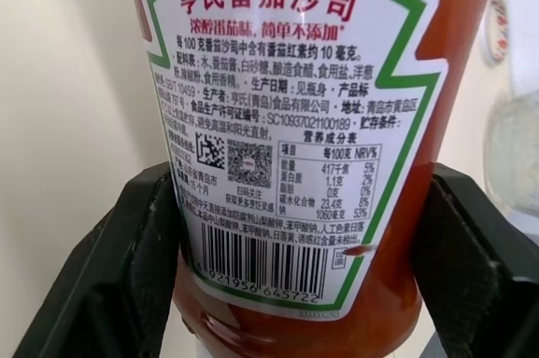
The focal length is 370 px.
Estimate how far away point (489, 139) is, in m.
0.466
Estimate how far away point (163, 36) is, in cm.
6.1
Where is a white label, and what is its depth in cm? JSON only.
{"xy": [297, 96], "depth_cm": 5.5}
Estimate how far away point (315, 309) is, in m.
0.069
